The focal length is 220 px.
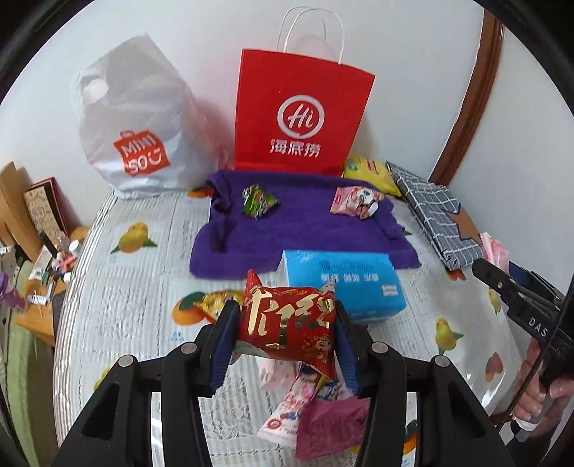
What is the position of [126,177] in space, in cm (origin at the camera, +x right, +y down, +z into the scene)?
(-28.7, -13.1, 31.4)

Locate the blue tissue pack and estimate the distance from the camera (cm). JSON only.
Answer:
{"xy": [344, 283], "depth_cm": 24.5}

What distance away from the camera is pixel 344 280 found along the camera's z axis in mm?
247

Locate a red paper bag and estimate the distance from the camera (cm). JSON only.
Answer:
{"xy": [297, 119], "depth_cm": 34.0}

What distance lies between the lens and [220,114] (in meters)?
0.403

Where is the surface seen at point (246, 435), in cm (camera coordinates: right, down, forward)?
(-3.8, 19.5, 16.8)

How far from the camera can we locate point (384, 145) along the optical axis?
21.12 inches

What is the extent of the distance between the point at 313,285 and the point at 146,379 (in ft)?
0.649

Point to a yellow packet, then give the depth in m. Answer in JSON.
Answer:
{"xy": [215, 301], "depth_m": 0.268}

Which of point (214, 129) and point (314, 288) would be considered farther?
point (214, 129)

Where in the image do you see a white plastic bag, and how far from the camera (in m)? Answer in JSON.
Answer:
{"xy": [136, 121], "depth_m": 0.232}

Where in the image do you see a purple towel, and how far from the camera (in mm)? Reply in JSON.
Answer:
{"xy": [297, 230], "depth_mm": 368}

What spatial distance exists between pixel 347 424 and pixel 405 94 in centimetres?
68.5

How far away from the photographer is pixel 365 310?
234 millimetres

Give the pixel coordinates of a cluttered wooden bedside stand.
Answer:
(42, 323)

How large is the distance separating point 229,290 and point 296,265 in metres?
0.098

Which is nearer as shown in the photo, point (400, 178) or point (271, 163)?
point (271, 163)

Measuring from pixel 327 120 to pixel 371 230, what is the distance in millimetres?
222

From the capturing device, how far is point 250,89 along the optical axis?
0.936 feet

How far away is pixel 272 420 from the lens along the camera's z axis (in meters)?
0.163

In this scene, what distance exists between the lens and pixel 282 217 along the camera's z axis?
1.255 ft

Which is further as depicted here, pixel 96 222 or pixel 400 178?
pixel 400 178

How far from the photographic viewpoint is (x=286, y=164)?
0.413m
